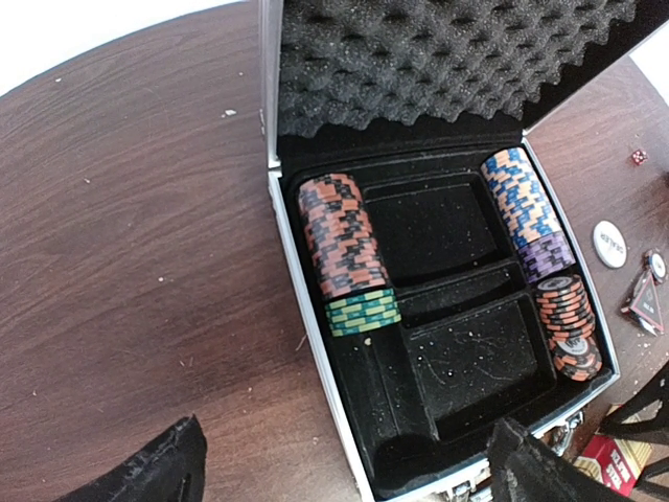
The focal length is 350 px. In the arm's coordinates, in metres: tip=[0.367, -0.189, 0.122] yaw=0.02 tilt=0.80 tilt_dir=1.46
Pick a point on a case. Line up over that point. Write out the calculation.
Case: at (416, 400)
Where the gripper would land: (321, 417)
Offset right in the image ≈ 0.053 m
Offset up in the image ≈ 0.010 m
Image right, in the arm's axes = (cos(yaw), sin(yaw)) = (cos(0.02), sin(0.02)) = (1.000, 0.020)
Image up, in the arm's axes = (-sin(yaw), cos(yaw)) = (-0.020, 1.000)
Move = offset right * image right + offset up * image up = 0.053 * (1.000, 0.020) + 0.010 * (-0.020, 1.000) = (0.053, 0.011) m
New position = tip + move = (0.367, -0.189) + (0.053, 0.011) = (0.420, -0.178) m
Distance to move = sqrt(0.053^2 + 0.011^2) = 0.054 m
Already lined up (within 0.02 m)? 0.054 >= 0.02, so no
